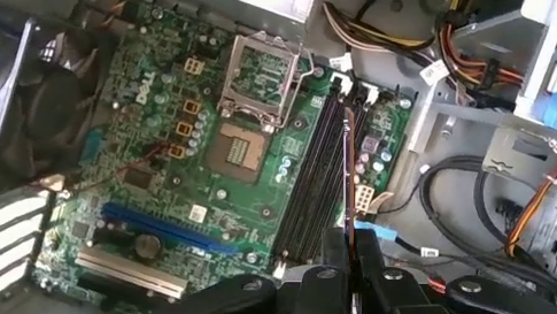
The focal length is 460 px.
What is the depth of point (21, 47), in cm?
20.8
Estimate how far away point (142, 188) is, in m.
0.36
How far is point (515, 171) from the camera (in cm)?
31.7
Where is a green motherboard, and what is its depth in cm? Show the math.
Location: (198, 168)
Edges: (152, 268), (234, 32)
Size in the image = sqrt((234 - 152)^2 + (268 - 32)^2) = 250 px
Actual size ≈ 19.9 cm
Distance from the camera = focal length * actual size / size in the image = 460 * 19.9 / 250 = 36.6 cm
